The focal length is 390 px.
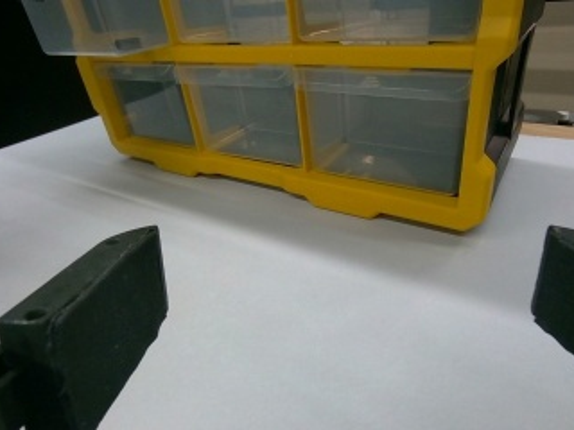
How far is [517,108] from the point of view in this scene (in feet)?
0.889

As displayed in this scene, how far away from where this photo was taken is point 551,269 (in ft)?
0.271

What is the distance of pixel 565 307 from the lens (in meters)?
0.080

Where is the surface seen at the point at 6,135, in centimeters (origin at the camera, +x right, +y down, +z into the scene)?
(-79.3, -22.7, 115.3)

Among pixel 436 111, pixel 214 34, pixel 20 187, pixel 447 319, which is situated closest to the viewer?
pixel 447 319

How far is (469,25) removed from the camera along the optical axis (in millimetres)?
198

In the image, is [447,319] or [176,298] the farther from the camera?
[176,298]

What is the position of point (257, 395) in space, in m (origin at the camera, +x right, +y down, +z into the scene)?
(-0.013, 0.081, 0.176)

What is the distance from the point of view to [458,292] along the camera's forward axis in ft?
0.690

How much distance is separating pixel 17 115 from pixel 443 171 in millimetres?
1284

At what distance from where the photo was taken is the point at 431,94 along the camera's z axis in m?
0.216

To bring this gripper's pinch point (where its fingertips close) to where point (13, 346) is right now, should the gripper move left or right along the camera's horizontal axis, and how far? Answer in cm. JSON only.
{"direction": "left", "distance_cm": 5.7}

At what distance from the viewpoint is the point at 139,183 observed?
390 mm

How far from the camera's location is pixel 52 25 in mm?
317

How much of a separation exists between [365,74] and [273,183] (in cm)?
12.5

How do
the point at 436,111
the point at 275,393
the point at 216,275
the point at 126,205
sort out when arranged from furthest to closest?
the point at 126,205 > the point at 216,275 > the point at 436,111 > the point at 275,393

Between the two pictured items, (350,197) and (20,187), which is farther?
(20,187)

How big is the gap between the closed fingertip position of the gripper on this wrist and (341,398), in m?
0.093

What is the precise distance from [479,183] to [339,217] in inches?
4.01

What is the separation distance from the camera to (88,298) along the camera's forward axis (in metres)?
0.068

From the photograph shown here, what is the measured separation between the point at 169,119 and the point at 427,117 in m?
0.254

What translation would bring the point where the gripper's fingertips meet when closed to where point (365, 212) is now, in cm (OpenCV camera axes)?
(4.1, -0.8, 17.1)

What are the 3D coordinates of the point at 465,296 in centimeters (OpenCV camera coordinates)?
(9.8, 4.5, 20.7)

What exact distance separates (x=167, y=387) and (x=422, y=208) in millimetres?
182

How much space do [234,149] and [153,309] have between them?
0.277m

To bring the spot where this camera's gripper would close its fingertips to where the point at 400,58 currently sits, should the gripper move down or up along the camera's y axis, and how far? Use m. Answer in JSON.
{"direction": "up", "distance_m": 0.097}

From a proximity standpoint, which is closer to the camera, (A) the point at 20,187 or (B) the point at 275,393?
(B) the point at 275,393
